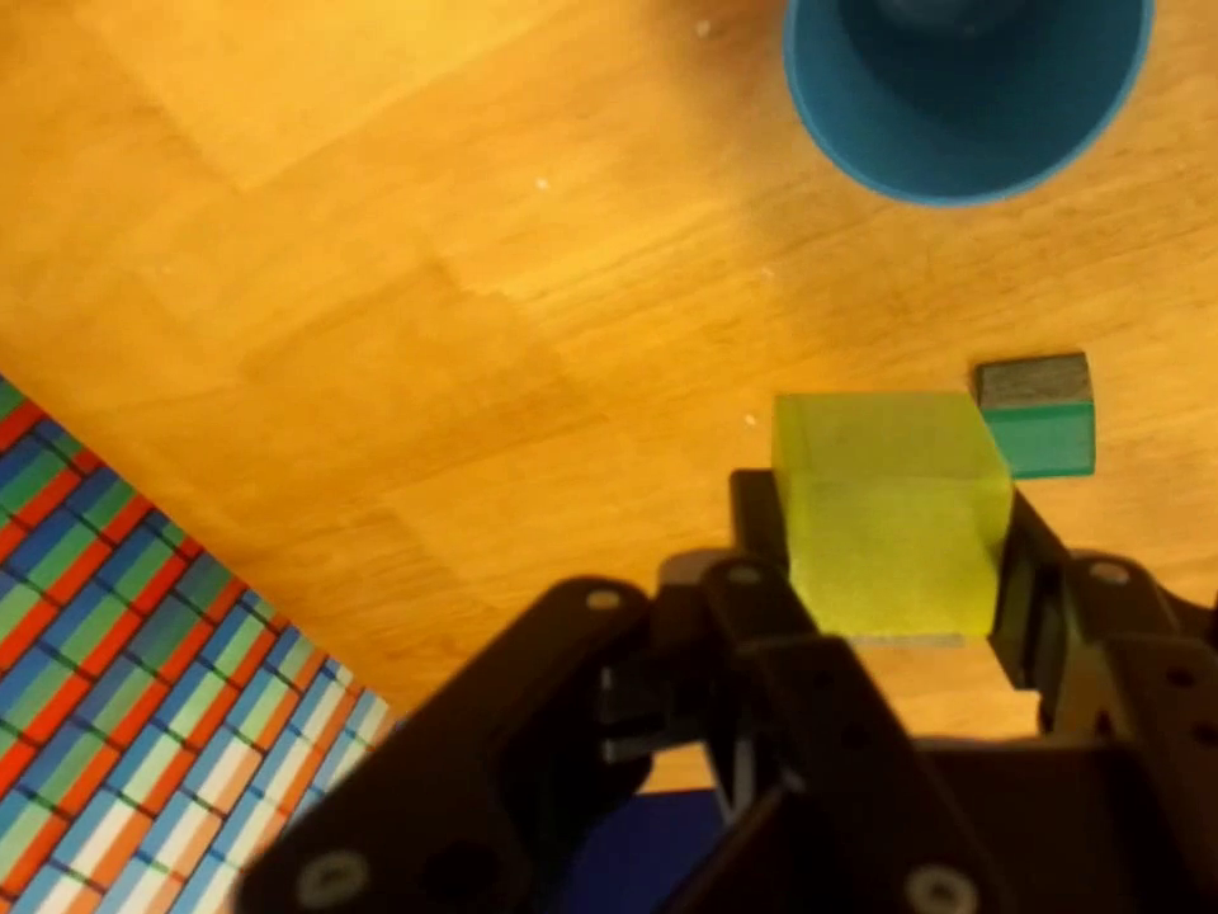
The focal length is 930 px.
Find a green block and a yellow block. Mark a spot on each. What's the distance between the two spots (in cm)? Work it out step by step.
Green block: at (1046, 437), depth ≈ 33.3 cm
Yellow block: at (895, 519), depth ≈ 14.5 cm
Gap across the image ≈ 9.2 cm
Depth gap = 33.3 − 14.5 = 18.8 cm
Distance = √(gap across the image² + depth gap²) = √(9.2² + 18.8²) = 20.9 cm
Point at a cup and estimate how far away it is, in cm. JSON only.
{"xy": [964, 177], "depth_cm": 22.6}
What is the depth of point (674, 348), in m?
0.382
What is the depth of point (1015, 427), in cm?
33.4
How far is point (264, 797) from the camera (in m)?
0.583
